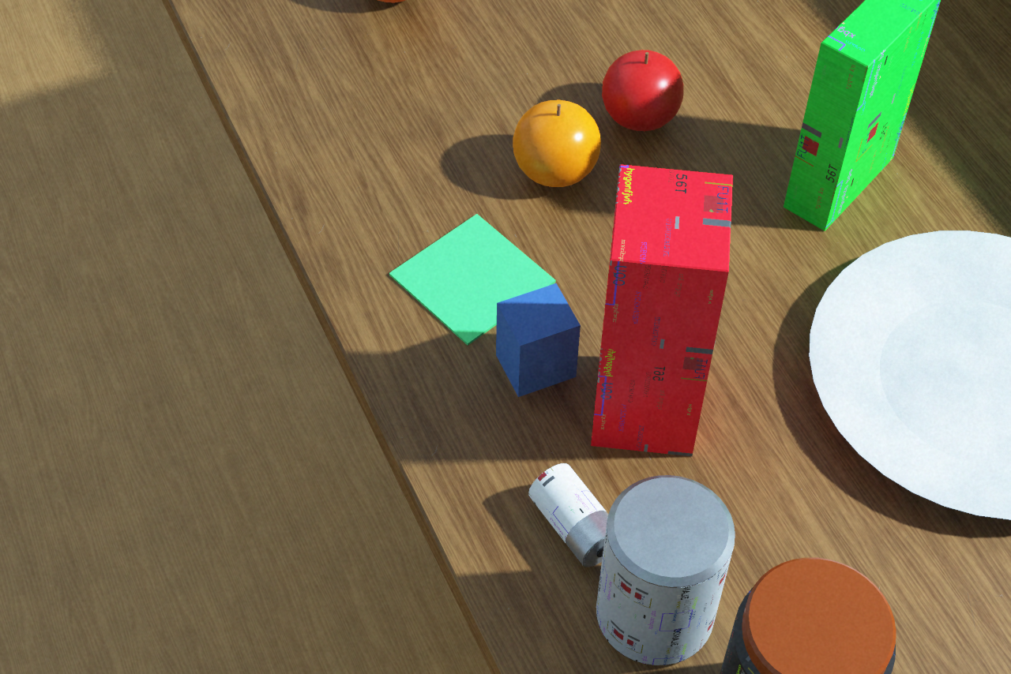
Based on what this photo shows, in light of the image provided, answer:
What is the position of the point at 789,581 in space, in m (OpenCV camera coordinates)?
(0.155, 0.133, 0.881)

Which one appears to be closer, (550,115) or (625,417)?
(625,417)

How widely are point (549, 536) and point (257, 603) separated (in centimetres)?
71.1

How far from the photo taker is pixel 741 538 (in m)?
1.050

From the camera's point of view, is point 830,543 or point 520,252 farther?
point 520,252

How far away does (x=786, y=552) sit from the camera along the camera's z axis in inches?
41.14

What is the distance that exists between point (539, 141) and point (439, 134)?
0.108 metres

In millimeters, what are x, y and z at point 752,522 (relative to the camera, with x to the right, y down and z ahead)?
(161, 121, 1058)

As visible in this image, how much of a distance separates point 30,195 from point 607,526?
4.255ft

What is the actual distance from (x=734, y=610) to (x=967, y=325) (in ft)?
0.955

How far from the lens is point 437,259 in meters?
1.184

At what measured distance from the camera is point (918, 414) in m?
1.106

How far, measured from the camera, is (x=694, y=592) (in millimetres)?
919

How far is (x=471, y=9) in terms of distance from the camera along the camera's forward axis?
53.11 inches

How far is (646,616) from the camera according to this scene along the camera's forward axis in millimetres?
944

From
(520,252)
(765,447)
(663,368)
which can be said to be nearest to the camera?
(663,368)

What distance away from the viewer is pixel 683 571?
35.88 inches
